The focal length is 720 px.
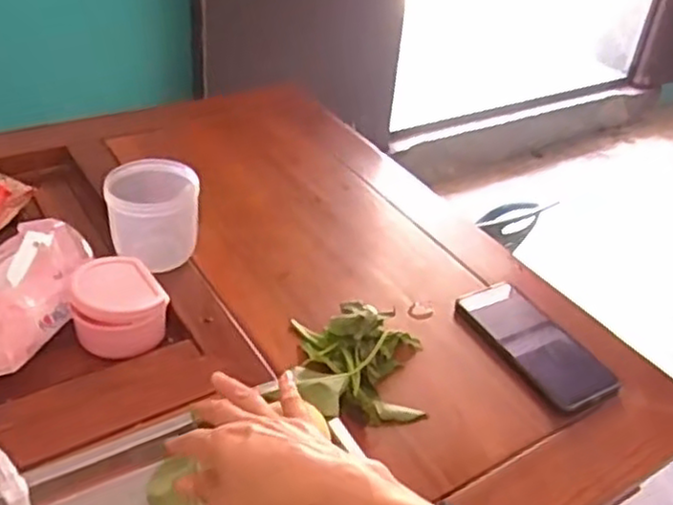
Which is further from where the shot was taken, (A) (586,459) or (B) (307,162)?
(B) (307,162)

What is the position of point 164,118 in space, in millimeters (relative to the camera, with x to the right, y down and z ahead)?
(-256, -201, 1078)

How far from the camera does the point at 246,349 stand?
669 mm

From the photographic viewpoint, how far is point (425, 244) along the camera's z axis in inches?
32.75

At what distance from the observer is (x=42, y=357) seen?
0.693m

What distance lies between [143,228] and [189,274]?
0.067 metres

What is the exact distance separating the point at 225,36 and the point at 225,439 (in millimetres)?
1455

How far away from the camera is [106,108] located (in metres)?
1.578

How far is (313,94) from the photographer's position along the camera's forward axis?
1806 millimetres

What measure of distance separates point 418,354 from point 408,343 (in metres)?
0.014

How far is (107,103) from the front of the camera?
62.19 inches

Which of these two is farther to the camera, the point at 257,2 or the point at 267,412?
the point at 257,2

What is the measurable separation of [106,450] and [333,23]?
139.1 centimetres

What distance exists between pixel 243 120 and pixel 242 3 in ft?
2.498

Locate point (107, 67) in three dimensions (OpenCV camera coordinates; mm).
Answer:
(-496, -402, 1566)

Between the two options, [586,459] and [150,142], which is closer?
[586,459]

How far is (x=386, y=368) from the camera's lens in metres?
0.642

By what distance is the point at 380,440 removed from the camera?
59.4 cm

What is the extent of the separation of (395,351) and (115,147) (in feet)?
1.629

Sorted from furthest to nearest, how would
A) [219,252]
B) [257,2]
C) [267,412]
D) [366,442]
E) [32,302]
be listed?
1. [257,2]
2. [219,252]
3. [32,302]
4. [366,442]
5. [267,412]

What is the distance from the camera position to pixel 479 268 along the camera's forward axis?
79.8 cm

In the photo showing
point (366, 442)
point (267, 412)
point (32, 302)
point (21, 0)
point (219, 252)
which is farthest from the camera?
point (21, 0)

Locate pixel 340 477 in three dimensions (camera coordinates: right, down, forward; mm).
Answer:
(3, 122, 394)
